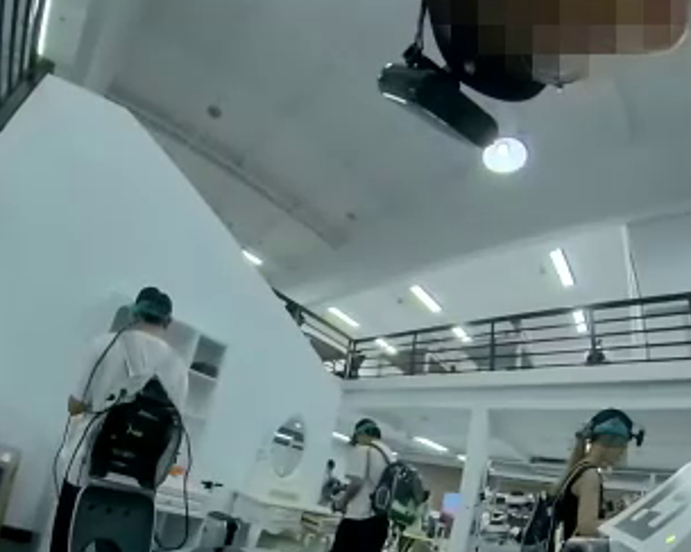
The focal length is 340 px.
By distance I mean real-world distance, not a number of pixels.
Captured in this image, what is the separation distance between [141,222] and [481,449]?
4.67 meters

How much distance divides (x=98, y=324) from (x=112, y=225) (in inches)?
31.69

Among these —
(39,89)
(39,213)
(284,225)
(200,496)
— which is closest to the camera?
(200,496)

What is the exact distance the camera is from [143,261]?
2.32 metres

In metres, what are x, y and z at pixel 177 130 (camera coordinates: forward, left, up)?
(5.528, 2.658, 2.702)

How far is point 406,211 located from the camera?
679.5 cm

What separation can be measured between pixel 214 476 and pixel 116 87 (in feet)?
19.79

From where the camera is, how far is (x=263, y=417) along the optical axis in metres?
2.77

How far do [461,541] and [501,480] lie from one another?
3.408 ft

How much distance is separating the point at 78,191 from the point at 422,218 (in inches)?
228.25

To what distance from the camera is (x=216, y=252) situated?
2889mm

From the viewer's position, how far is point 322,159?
6097mm

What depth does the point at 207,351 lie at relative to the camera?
2.40m

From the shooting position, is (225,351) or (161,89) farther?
(161,89)

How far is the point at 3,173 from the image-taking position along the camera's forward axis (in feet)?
5.56

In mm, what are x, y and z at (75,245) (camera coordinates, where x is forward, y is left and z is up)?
(1951, 1822, 338)

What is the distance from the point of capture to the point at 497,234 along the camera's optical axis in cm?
674.9

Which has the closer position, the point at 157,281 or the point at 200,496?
the point at 200,496

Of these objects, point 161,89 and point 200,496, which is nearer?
point 200,496

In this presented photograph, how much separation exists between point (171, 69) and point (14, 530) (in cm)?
599.1

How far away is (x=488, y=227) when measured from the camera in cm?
670.7

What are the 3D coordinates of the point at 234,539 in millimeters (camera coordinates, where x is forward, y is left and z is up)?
(1908, 684, -1912)

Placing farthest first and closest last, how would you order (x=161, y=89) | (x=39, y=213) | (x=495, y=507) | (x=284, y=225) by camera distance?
(x=284, y=225), (x=161, y=89), (x=495, y=507), (x=39, y=213)
